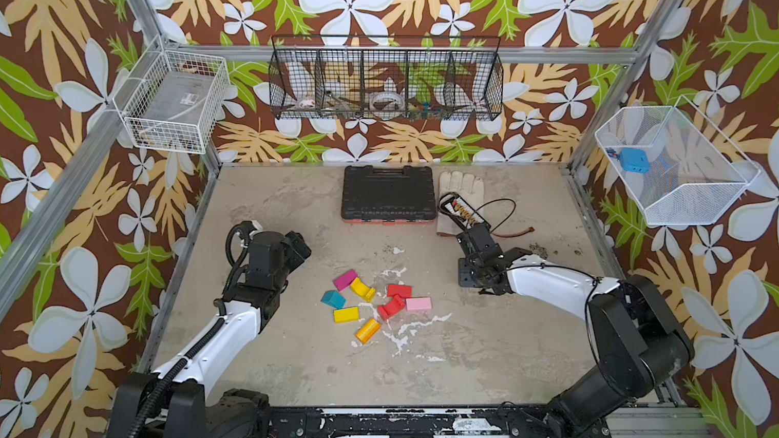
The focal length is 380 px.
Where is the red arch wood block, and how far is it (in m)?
(384, 312), 0.894 m
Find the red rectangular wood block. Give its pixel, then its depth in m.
(393, 289), 0.954 m
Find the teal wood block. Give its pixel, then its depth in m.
(331, 298), 0.913 m
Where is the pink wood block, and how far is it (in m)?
(412, 304), 0.921 m
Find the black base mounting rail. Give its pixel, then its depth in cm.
(293, 427), 75.8 cm
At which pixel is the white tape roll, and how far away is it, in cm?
(378, 99), 99.8 cm
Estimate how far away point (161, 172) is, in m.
0.973
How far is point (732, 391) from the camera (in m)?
0.704
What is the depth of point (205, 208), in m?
1.157
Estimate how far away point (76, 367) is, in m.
0.680
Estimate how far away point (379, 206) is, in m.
1.046
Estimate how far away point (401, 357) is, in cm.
85.5
